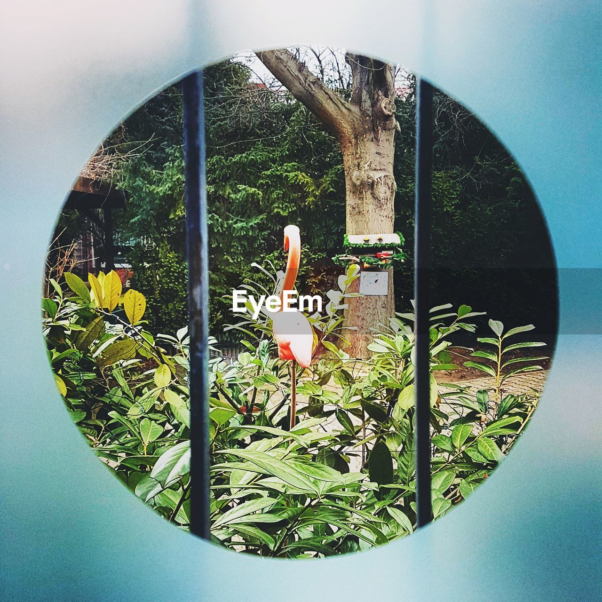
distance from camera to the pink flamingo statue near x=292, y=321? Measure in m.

The distance between the lens and the pink flamingo statue near x=292, y=321 is 3.079m.

